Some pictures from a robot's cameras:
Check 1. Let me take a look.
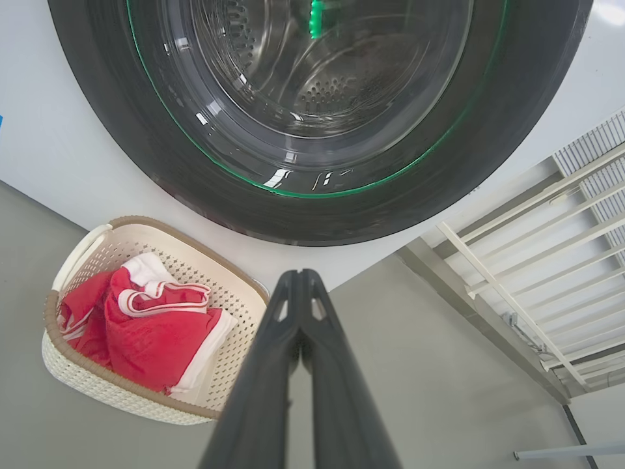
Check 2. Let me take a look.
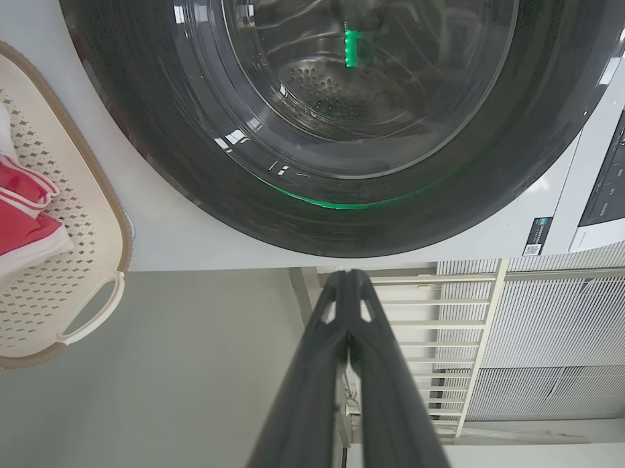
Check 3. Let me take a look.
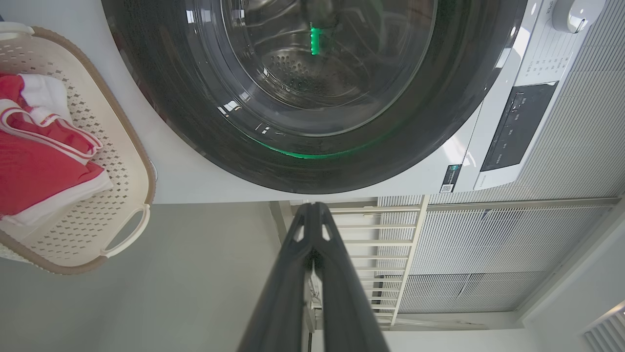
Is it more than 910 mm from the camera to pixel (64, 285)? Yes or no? No.
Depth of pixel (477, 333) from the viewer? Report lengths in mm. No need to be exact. 2289 mm.
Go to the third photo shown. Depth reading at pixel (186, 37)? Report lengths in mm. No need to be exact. 341 mm.
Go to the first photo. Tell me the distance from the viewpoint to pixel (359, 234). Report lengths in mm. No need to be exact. 434 mm.
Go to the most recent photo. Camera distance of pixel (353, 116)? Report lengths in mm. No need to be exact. 414 mm.
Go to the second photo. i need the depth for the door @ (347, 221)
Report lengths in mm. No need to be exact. 433 mm.
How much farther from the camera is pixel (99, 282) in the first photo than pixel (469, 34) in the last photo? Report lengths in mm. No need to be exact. 112 mm.
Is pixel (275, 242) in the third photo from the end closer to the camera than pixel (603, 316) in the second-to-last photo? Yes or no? Yes.
